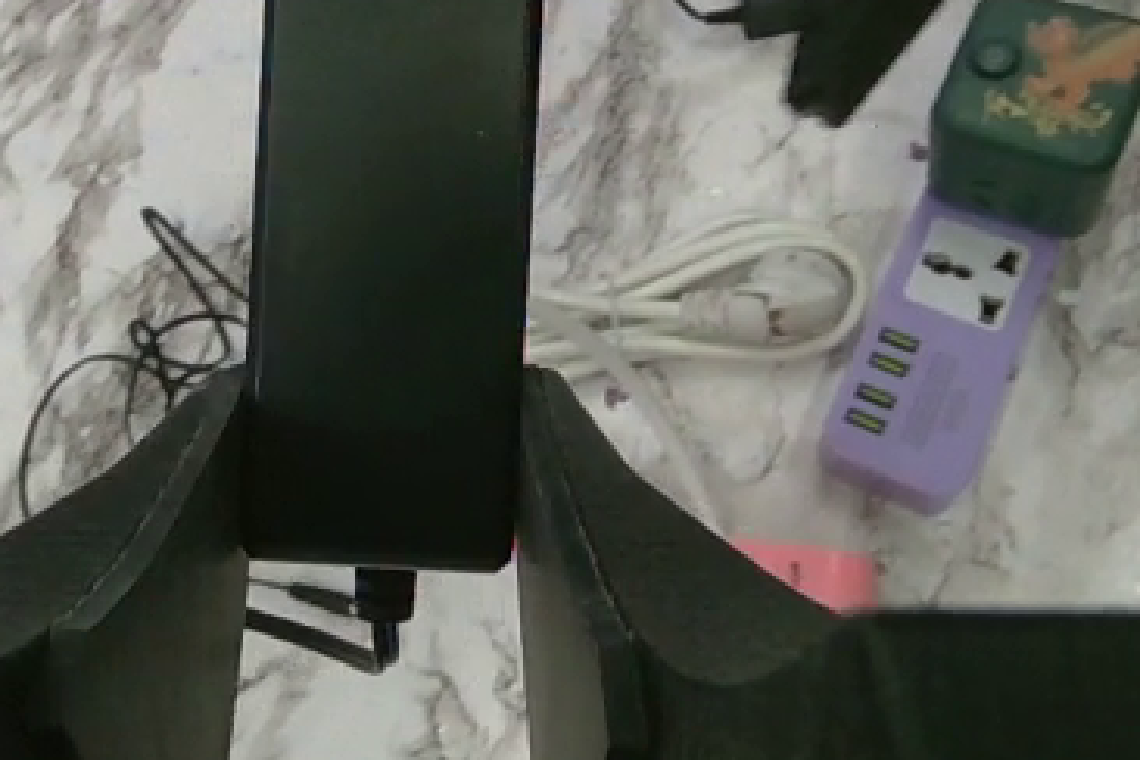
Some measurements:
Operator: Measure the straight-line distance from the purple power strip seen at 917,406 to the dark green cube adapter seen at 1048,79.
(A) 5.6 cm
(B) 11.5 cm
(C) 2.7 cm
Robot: B
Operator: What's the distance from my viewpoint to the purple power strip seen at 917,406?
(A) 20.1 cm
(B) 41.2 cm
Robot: B
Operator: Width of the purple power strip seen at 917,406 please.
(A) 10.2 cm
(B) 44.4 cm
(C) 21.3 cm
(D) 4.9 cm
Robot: D
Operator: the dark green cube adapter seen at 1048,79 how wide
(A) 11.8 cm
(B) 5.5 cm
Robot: B
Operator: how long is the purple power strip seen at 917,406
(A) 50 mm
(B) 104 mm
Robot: B
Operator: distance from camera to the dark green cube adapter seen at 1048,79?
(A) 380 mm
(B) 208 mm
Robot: A
